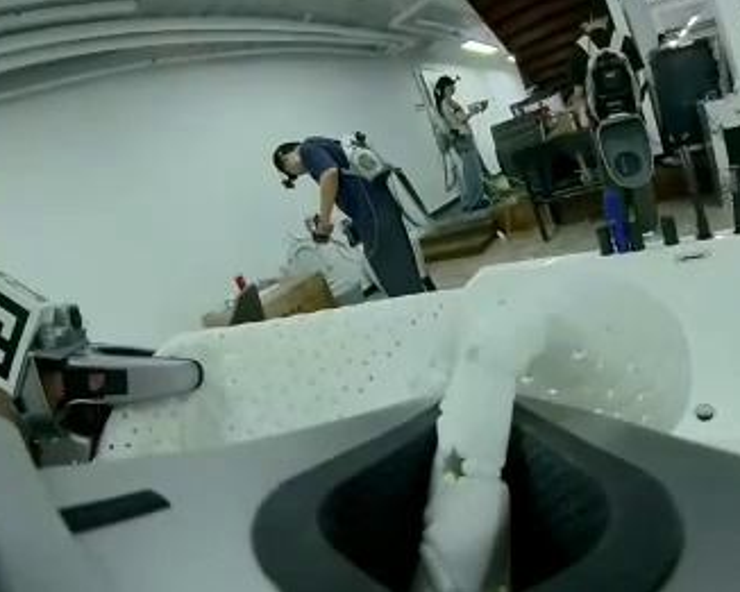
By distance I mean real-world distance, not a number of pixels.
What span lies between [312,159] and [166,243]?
1.207m

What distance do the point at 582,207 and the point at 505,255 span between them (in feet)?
2.745

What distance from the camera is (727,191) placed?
4.772 feet

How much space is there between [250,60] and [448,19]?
2417mm

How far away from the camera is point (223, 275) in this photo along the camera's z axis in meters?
2.559

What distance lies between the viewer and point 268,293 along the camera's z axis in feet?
7.238

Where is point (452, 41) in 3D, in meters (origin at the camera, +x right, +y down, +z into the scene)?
(0.951, -3.515, 3.886)

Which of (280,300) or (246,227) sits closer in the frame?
(280,300)

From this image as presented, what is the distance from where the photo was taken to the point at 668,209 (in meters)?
1.974

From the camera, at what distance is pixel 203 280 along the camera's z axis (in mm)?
2469

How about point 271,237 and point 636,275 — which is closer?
point 636,275

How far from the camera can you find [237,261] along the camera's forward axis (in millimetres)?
2630

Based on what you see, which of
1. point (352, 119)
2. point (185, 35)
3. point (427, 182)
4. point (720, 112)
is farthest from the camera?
point (427, 182)

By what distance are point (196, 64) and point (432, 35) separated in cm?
274.3

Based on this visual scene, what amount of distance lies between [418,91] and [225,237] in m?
3.219

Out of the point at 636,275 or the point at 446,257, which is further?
the point at 446,257

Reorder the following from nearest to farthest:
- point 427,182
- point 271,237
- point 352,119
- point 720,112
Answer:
point 720,112 → point 271,237 → point 352,119 → point 427,182

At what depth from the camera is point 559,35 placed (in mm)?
2844

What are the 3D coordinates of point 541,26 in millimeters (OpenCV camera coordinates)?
(1771, -3078, 2808)

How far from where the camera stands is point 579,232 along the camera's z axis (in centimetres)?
242.5

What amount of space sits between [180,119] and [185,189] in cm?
52.9

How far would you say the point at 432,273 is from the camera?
3257 mm

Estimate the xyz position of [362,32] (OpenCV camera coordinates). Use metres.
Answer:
(-0.239, -2.551, 2.876)
